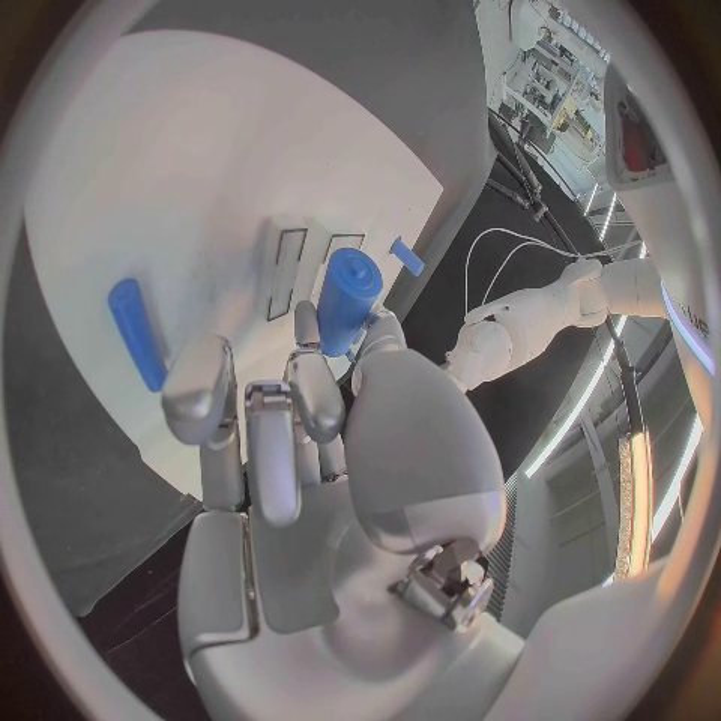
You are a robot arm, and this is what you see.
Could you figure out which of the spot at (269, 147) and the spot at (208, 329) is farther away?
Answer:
the spot at (208, 329)
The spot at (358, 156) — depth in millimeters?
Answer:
about 112 mm
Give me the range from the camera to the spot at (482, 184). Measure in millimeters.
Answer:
about 439 mm
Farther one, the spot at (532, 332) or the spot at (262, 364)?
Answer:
the spot at (532, 332)
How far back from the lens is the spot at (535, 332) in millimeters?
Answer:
about 279 mm
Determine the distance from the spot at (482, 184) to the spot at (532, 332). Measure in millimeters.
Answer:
about 412 mm
